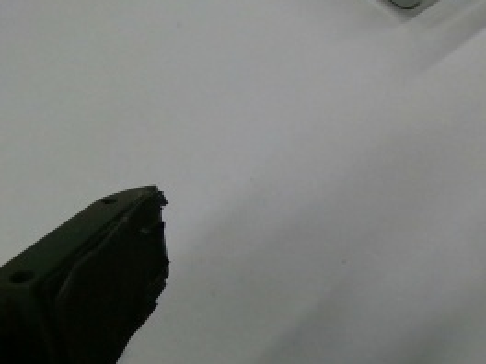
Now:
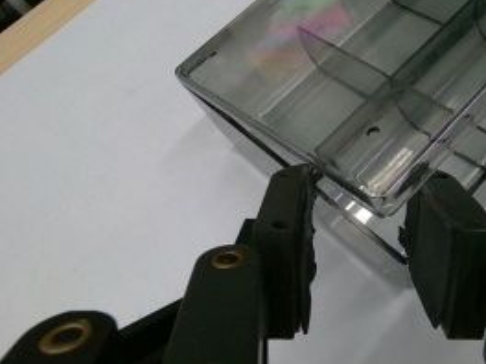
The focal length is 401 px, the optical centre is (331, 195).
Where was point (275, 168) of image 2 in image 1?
out of view
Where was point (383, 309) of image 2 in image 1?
[388, 29]
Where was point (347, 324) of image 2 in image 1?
[357, 36]
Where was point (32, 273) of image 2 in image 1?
out of view
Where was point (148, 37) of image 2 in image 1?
out of view
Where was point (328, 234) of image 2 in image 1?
out of view
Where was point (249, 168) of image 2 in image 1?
out of view
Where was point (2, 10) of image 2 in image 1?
out of view
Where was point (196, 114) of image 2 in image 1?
out of view
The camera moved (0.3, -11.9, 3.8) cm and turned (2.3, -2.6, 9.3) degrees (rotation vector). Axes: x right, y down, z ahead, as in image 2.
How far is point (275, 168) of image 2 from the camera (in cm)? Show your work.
In image 1: out of view, so can't triangulate
Depth by eye ≈ 17.0 cm
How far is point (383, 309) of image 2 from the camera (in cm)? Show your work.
In image 1: (388, 29)
Lens distortion: small
Without the rotation = (388, 29) rotated by (-2.3, 2.6, -9.3) degrees = (379, 38)
Parallax in y = 38 - 309 = -271 px
Pixels from centre = 38 - 195 = -157 px
Depth = (focal length * move down - pixels from centre * move ahead) / parallax = (401 * (-11.9) - (-157) * 3.8) / (-271) = (-4771.9 - (-596.6)) / (-271) = -4175.3 / (-271) = 15.4 cm
